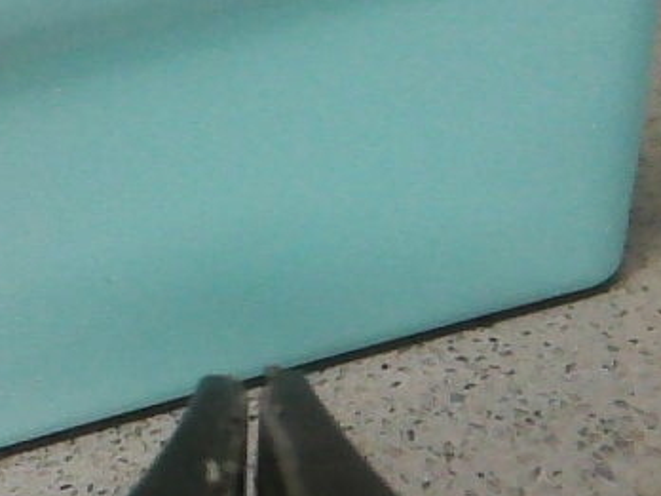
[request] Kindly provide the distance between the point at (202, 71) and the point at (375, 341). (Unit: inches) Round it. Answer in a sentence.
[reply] The real-world distance between the point at (202, 71) and the point at (375, 341) is approximately 3 in.
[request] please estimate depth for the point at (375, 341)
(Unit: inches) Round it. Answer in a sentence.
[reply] Along the camera's viewing axis, the point at (375, 341) is 8 in out.
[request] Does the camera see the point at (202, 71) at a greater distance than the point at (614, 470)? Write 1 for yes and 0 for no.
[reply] 0
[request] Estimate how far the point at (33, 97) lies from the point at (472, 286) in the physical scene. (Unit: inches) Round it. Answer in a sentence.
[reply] The straight-line distance between the point at (472, 286) and the point at (33, 97) is 4 in.
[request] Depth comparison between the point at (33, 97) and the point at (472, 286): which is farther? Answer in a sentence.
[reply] Of the pair the point at (33, 97) and the point at (472, 286), the one farther out is the point at (472, 286).
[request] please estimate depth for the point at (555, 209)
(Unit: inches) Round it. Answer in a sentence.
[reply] The point at (555, 209) lies at roughly 8 in from the camera.
